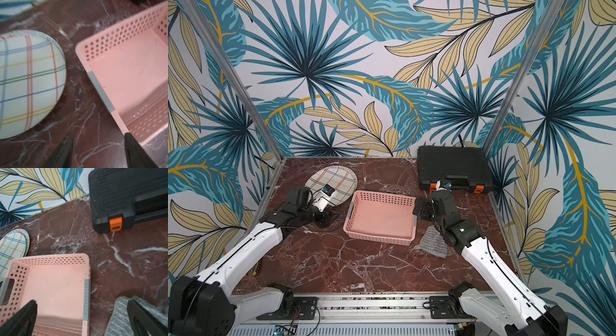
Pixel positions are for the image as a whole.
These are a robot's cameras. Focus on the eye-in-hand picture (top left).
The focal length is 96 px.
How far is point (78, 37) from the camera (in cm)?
31.3
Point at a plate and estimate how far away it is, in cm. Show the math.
Location: (13, 85)
Edge pixels: (13, 30), (13, 135)
Span in the image = 135 - 30 = 105 px
Physical span: about 28.2 cm
Depth = focal length * physical span / span in the image = 96 * 28.2 / 105 = 25.8 cm
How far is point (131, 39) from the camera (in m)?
0.301
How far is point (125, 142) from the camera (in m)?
0.091
